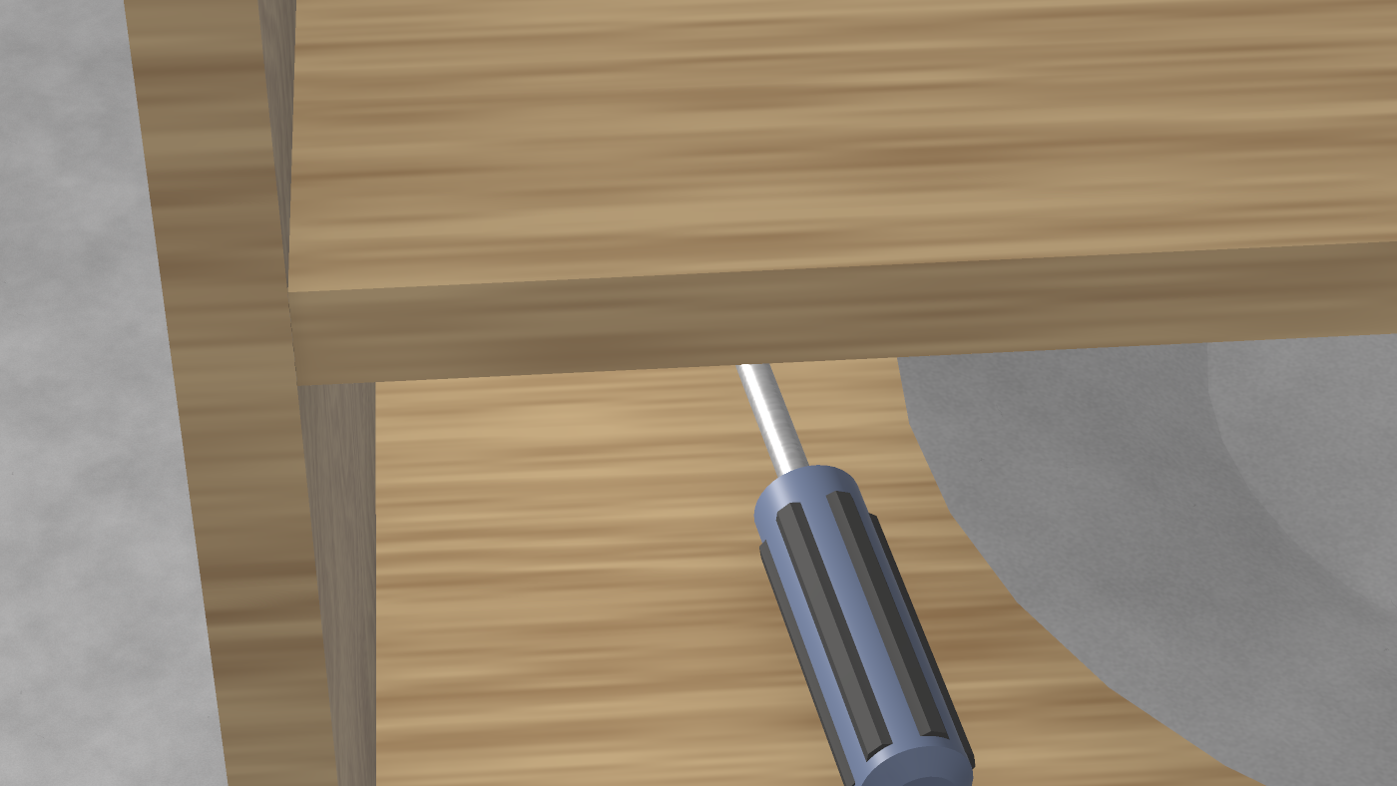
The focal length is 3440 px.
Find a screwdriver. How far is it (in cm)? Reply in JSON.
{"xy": [850, 616], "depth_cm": 49.9}
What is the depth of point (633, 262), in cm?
35.5
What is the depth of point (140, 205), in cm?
209.0
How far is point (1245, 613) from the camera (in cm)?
50.8
